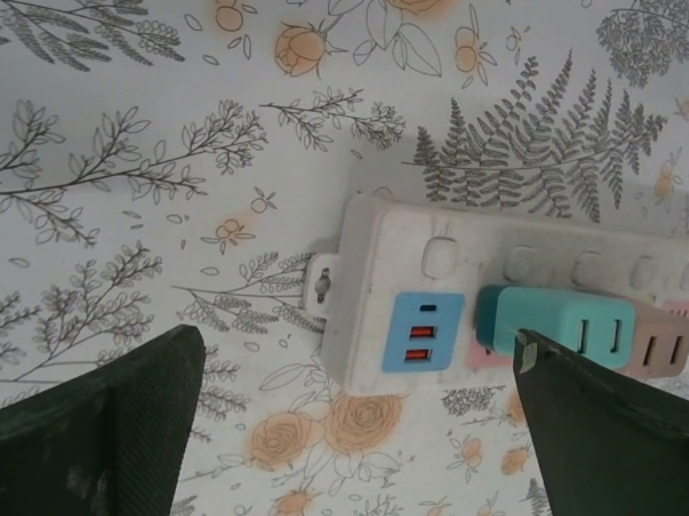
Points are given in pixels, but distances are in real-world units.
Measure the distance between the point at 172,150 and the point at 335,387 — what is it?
0.405 feet

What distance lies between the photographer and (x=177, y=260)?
19.1 centimetres

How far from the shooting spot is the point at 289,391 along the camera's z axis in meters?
0.226

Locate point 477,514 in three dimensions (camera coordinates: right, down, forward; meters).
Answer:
(0.079, 0.152, 0.304)

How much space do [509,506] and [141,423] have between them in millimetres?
279

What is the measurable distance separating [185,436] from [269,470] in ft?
0.365

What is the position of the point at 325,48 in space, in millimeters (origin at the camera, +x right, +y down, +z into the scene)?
(-7, -77, 193)

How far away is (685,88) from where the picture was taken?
0.279 meters

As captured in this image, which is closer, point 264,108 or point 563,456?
point 563,456

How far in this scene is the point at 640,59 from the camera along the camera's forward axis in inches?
10.21

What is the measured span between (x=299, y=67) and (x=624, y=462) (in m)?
0.160

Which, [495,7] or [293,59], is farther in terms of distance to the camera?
[495,7]

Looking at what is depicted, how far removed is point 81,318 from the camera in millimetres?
182

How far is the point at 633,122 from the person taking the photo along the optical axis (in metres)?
0.270

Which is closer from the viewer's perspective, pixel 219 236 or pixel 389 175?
pixel 219 236

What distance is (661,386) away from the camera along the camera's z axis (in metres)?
0.349

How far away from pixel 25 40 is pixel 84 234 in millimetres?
60

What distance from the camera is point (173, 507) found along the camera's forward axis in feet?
0.713

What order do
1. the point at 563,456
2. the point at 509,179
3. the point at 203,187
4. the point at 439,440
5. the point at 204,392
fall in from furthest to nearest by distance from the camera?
the point at 439,440 > the point at 509,179 > the point at 204,392 > the point at 203,187 > the point at 563,456

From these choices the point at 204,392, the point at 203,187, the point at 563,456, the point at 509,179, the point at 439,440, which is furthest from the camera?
the point at 439,440

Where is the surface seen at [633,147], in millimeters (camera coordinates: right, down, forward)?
(154, -59, 275)

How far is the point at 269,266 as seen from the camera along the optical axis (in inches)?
8.13

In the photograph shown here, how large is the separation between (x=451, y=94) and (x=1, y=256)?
17.7 cm
